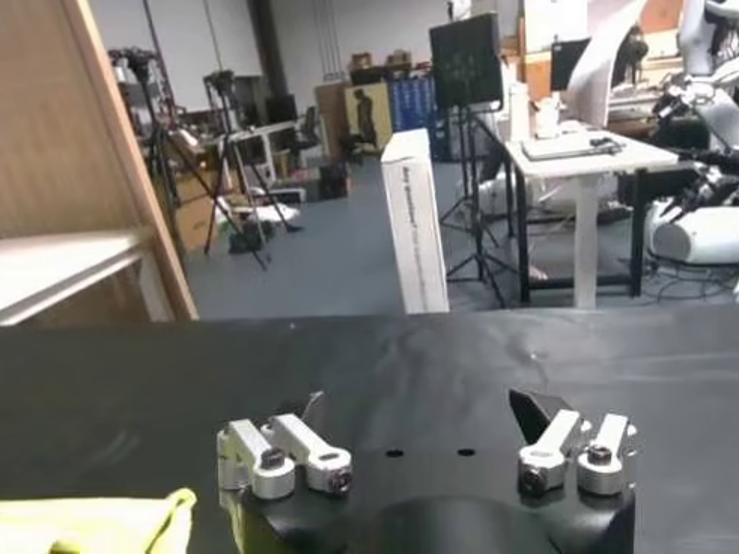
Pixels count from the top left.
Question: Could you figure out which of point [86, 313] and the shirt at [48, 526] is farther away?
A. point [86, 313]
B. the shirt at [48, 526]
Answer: A. point [86, 313]

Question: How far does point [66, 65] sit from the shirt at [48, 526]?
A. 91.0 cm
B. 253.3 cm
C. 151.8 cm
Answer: C. 151.8 cm

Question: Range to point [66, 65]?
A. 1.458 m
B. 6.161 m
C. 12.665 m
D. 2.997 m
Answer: A. 1.458 m

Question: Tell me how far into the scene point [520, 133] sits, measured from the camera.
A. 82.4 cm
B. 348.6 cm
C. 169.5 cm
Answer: C. 169.5 cm

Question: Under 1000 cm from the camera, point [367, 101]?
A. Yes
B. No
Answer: A. Yes

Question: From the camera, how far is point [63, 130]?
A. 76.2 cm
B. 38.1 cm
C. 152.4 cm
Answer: C. 152.4 cm

